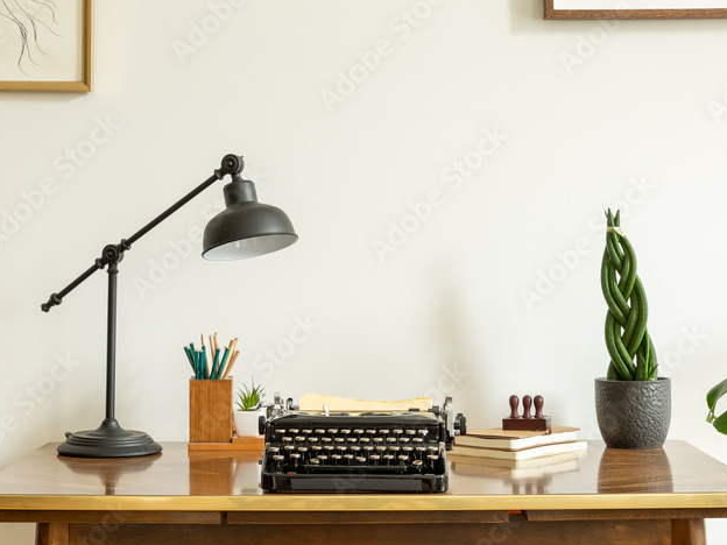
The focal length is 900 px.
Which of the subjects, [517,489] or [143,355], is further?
[143,355]

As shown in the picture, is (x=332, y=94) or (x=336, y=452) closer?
(x=336, y=452)

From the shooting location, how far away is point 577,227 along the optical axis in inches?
82.2

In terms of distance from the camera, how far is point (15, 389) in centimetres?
202

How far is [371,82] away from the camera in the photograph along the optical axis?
206cm

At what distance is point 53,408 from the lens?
203cm

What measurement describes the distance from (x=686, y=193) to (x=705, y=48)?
0.34m

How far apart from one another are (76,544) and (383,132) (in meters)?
1.10

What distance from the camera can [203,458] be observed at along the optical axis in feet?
5.89

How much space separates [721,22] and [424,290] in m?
0.91

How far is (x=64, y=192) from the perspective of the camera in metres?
2.02

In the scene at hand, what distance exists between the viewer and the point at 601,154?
2086mm

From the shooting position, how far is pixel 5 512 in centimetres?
140

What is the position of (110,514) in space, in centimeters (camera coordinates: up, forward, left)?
(-38, 141, 40)

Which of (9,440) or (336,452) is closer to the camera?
(336,452)

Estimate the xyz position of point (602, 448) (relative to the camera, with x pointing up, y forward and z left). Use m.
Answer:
(-0.36, 1.89, -0.48)

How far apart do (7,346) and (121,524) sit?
2.43 feet

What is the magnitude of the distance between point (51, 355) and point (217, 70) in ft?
2.47

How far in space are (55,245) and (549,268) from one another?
1.13 m

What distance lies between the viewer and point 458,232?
2.08 meters

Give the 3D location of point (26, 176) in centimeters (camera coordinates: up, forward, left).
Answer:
(22, 202, 77)
